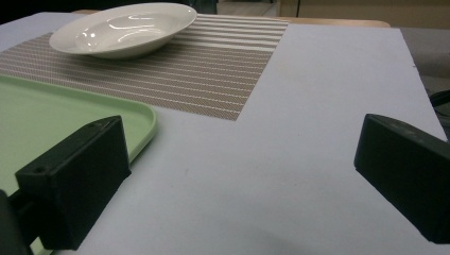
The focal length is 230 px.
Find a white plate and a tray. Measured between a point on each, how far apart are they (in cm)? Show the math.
White plate: at (122, 32), depth ≈ 39.7 cm
Tray: at (46, 109), depth ≈ 24.4 cm
Gap across the image ≈ 14.6 cm
Depth gap = 39.7 - 24.4 = 15.3 cm
Straight-line distance = √(gap across the image² + depth gap²) = √(14.6² + 15.3²) = 21.1 cm
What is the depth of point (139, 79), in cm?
28.6
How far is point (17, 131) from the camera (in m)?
0.22
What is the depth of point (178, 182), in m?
0.17
